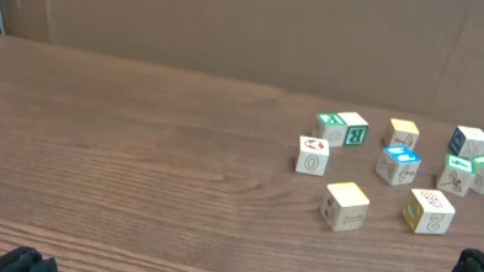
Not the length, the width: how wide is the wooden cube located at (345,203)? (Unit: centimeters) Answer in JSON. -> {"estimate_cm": 4.1}
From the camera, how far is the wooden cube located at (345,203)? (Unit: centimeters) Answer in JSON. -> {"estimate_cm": 34.7}
